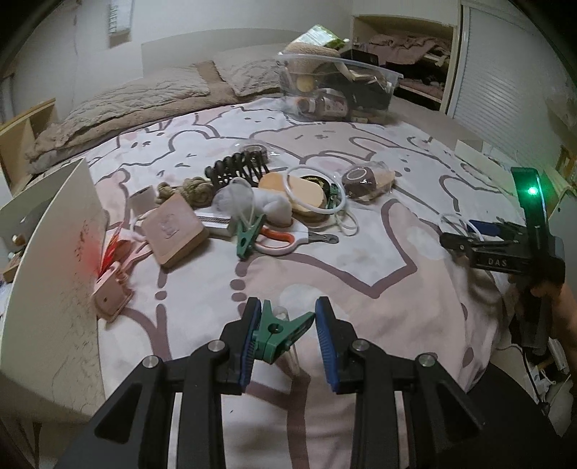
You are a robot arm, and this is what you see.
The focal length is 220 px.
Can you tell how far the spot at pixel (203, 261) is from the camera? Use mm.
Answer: 220 millimetres
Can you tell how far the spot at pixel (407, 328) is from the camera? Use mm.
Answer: 163 millimetres
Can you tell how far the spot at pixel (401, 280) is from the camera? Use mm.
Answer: 200 millimetres
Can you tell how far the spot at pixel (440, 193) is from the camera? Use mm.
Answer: 327 millimetres
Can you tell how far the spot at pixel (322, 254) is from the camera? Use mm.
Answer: 229 millimetres
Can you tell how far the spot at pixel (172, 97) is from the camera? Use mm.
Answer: 621 millimetres
